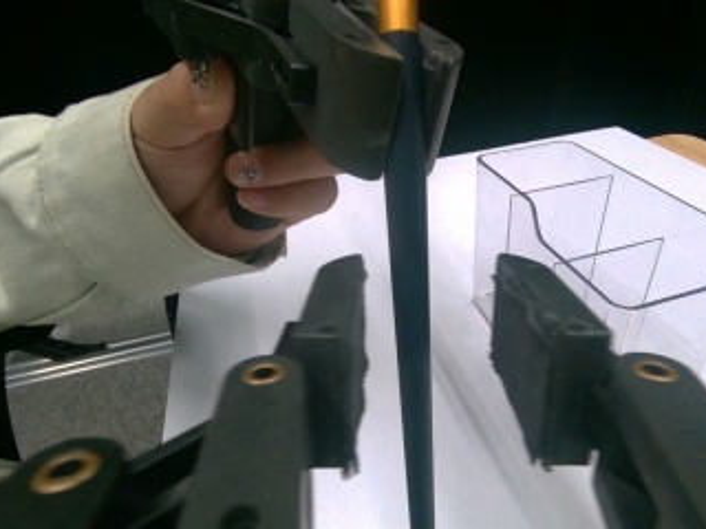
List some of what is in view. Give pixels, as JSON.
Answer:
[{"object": "thin dark handle", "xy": [407, 221]}, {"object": "clear plastic organizer box", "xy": [627, 232]}]

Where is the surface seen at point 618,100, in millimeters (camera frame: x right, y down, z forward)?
(658, -407, 1137)

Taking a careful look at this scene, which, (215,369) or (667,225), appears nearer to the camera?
(667,225)

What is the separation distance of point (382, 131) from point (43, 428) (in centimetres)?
138.6

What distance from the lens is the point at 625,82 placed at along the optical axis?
1.117 meters

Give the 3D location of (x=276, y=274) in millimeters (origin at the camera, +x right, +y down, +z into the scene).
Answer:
(-56, 7, 365)

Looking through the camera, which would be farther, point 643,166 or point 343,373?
point 643,166

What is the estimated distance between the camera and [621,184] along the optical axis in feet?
0.779

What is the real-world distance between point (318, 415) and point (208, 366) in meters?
0.235

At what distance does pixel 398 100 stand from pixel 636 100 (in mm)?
1339

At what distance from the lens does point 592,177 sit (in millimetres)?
255

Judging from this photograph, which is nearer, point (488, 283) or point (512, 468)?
point (512, 468)

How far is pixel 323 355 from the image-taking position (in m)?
0.074

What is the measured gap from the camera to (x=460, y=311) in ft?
1.014

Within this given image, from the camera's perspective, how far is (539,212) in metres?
0.258

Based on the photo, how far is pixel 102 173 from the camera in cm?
20.3

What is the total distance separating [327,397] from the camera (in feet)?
0.242

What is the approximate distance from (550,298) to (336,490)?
0.173m
